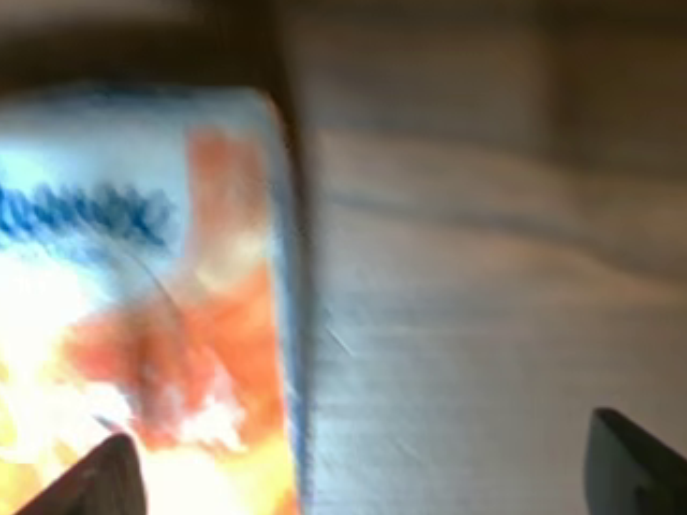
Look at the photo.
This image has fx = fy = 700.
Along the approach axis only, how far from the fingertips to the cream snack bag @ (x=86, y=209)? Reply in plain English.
Ignoring sideways offset, the cream snack bag is ahead of the fingertips along the tool axis by 0.013 m.

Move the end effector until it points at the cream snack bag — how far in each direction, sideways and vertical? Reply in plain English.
In its own frame, the gripper should go toward the cream snack bag by 0.034 m left and 0.035 m up.

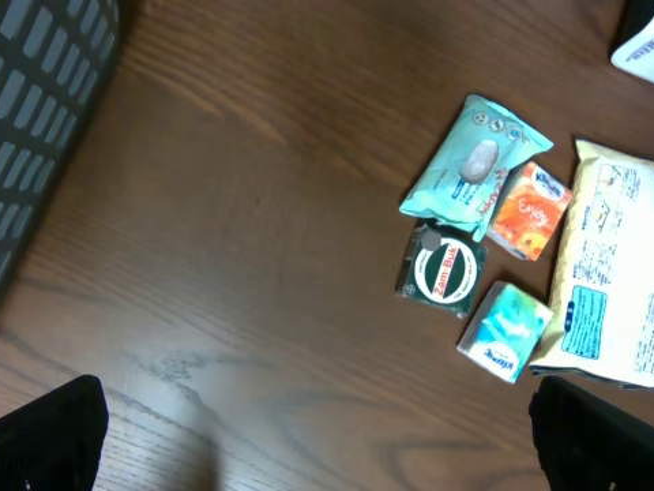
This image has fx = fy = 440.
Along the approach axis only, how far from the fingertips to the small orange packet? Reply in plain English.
Ignoring sideways offset, the small orange packet is ahead of the fingertips along the tool axis by 0.290 m.

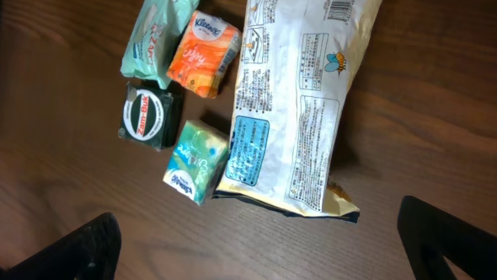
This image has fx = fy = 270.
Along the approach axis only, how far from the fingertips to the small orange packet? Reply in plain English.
Ignoring sideways offset, the small orange packet is ahead of the fingertips along the tool axis by 0.196 m.

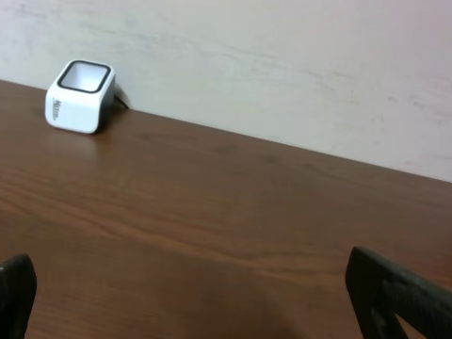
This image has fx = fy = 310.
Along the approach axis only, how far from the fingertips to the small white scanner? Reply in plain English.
Ignoring sideways offset, the small white scanner is ahead of the fingertips along the tool axis by 0.413 m.

